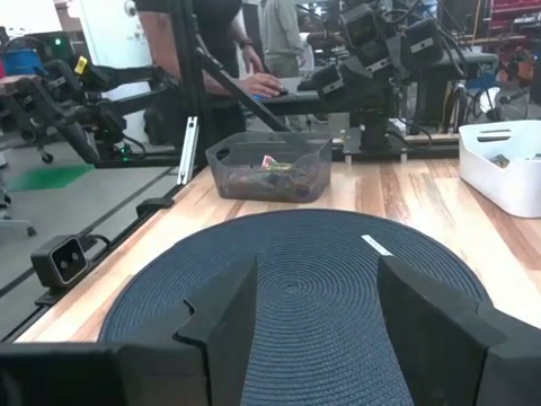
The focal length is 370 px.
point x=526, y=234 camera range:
429mm
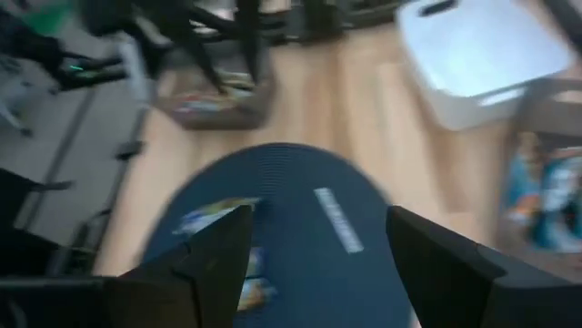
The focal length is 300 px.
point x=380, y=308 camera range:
326mm
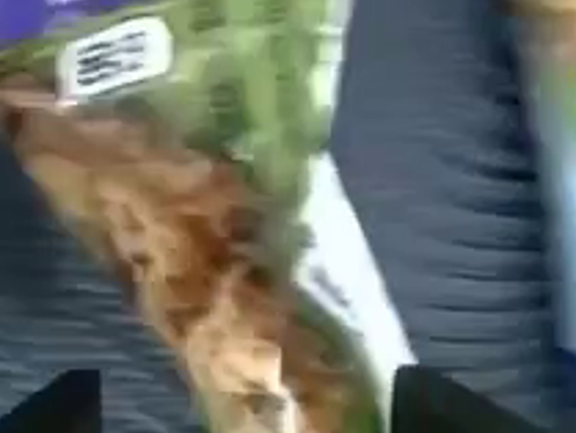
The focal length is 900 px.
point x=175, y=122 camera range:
85mm
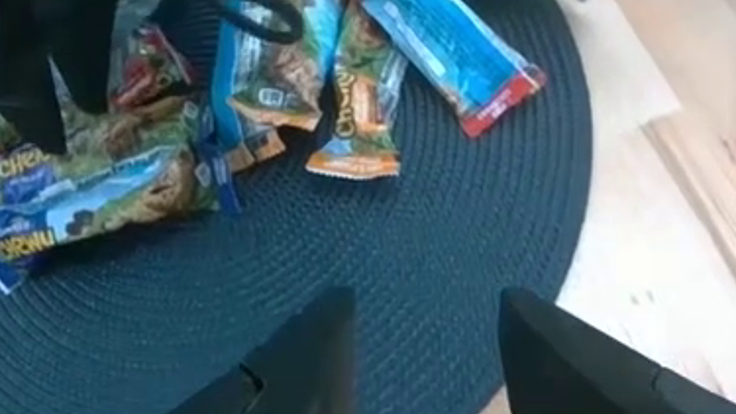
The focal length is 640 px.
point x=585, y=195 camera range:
271mm
